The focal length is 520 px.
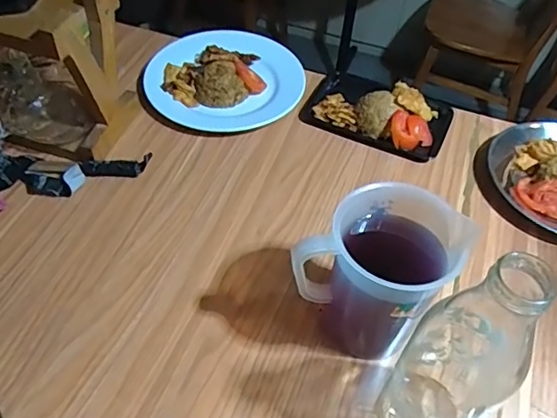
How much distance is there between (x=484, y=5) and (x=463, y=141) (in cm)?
170.4

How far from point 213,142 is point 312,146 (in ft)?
0.486

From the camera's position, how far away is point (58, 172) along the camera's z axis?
70.4cm

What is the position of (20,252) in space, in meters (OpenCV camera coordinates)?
(-0.316, 0.053, 0.629)

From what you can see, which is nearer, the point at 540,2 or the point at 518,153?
the point at 518,153

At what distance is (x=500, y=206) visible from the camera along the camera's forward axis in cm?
71.7

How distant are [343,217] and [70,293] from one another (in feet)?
1.098

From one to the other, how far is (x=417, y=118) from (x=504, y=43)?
1557 millimetres

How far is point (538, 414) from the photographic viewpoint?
21.01 inches

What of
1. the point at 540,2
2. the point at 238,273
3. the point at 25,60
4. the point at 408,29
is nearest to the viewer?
the point at 238,273

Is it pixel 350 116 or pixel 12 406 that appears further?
pixel 350 116

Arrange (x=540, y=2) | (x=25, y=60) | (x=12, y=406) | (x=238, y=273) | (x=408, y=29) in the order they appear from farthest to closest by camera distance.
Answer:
(x=408, y=29), (x=540, y=2), (x=25, y=60), (x=238, y=273), (x=12, y=406)

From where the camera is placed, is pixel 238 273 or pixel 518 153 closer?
pixel 238 273

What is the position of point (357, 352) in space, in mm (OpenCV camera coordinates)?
(85, 156, 562)

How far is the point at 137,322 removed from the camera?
0.579 meters

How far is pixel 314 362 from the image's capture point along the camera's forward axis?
21.97 inches

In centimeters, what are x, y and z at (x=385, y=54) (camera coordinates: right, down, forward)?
(55.1, -79.4, 264.9)

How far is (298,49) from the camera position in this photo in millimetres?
2810

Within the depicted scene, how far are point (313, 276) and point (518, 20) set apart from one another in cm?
210.2

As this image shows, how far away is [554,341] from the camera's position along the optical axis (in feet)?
1.921

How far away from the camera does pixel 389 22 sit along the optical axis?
249.1 centimetres

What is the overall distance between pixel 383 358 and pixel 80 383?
31.8 cm

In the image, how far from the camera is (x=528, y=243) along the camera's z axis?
672mm
